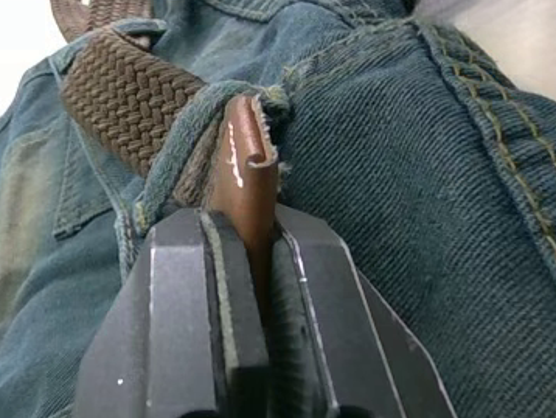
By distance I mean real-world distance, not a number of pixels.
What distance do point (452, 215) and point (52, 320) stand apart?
0.565 feet

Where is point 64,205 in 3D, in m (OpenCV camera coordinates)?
(-0.099, -0.002, 0.272)

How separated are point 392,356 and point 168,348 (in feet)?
0.075

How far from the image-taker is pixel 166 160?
126 millimetres

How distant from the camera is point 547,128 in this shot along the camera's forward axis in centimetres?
11.5

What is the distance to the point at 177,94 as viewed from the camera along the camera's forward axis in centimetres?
15.0

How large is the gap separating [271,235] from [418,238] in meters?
0.041

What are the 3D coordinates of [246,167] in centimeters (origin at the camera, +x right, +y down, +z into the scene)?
(-0.4, -0.5, 7.7)

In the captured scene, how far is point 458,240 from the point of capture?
0.105 meters

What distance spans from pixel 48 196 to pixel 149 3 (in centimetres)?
10.4

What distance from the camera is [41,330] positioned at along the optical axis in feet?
0.741

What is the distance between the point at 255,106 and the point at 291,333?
36 millimetres

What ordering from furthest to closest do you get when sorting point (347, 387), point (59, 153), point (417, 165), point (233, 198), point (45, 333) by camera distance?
point (59, 153) > point (45, 333) > point (417, 165) > point (233, 198) > point (347, 387)

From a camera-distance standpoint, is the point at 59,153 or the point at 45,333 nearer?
the point at 45,333

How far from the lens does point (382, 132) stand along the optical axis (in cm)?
12.2

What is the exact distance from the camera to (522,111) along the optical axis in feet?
0.388

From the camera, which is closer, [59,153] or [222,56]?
[222,56]

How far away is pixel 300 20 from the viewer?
160 mm

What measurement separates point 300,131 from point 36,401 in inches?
5.82

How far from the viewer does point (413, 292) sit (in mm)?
109

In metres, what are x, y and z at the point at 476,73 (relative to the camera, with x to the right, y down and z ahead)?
(0.041, -0.028, 0.134)

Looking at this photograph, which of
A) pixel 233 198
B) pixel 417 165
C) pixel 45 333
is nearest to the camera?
pixel 233 198

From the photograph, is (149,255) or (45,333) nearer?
(149,255)
